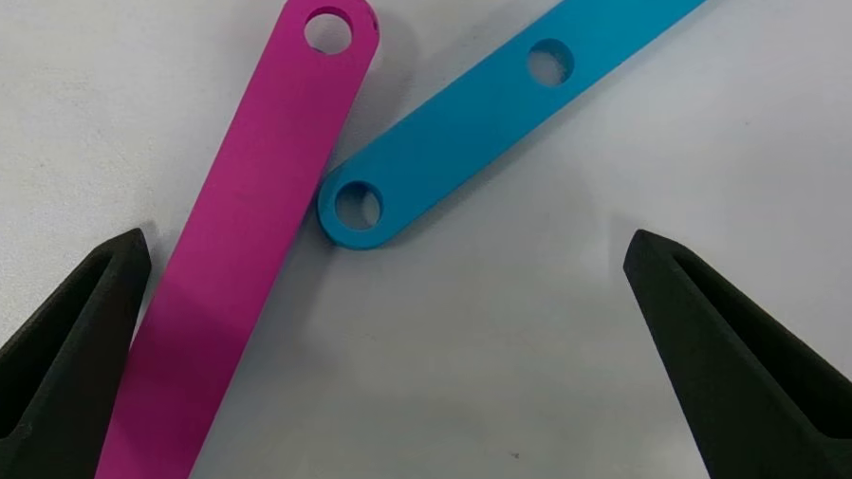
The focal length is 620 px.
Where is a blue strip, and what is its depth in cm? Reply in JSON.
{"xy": [490, 108], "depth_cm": 12.9}
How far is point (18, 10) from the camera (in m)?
0.130
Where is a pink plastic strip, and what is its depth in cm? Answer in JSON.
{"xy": [258, 189], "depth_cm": 11.7}
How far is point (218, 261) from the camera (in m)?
0.116
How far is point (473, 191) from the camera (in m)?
0.138
